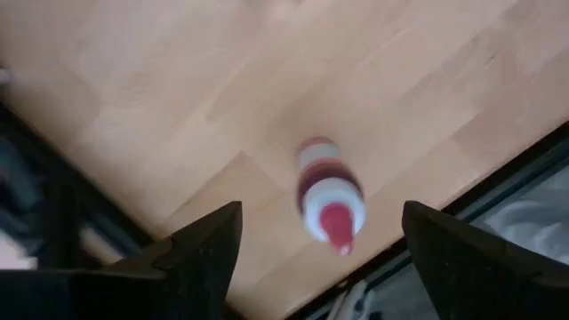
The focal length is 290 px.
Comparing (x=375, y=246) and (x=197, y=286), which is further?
(x=375, y=246)

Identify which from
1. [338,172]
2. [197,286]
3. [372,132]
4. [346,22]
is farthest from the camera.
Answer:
[372,132]

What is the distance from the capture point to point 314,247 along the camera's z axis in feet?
0.846

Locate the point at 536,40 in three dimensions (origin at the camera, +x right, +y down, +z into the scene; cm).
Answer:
(18.0, -8.8, 20.6)

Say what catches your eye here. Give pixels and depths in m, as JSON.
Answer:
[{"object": "red-capped bottle", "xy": [328, 196], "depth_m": 0.154}]

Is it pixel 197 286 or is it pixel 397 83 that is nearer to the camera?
pixel 197 286

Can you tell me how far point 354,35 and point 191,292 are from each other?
19.6cm

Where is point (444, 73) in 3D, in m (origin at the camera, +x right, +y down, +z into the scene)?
(0.117, -0.067, 0.213)

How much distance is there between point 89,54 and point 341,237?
0.715 feet

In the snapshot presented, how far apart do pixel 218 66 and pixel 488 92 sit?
0.205 meters

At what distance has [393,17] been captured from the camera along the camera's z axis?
0.201m

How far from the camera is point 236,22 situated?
7.97 inches

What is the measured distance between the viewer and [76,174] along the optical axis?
229 millimetres

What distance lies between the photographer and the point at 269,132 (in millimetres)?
226

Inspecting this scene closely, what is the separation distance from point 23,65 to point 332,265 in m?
0.293

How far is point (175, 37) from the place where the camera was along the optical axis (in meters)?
0.205

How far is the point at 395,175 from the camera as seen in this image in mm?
238

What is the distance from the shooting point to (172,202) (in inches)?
9.62
